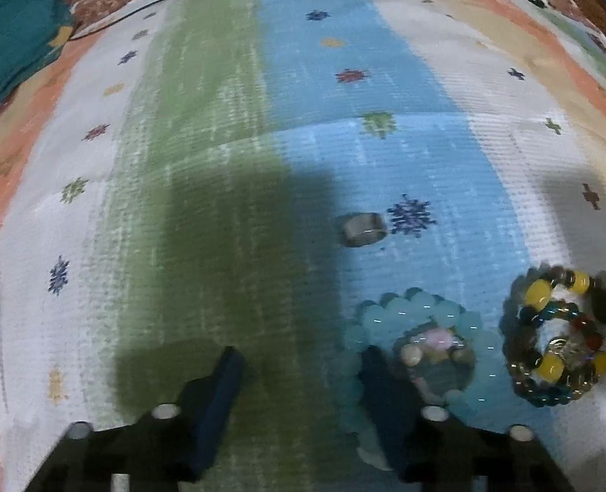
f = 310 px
Between point column 349, row 296 and point column 343, row 465, the one that comes first in depth is point column 343, row 465.
Of point column 97, row 84 and point column 517, row 224, the lower depth value goes to point column 517, row 224.
The depth of point column 60, row 359 is 111 mm.
Point column 308, row 332 is at a depth of 117 mm.
Judging by eye, point column 487, row 82 is 177 mm from the camera.
The estimated distance from point column 343, row 465 to point column 487, row 82 is 257 mm.
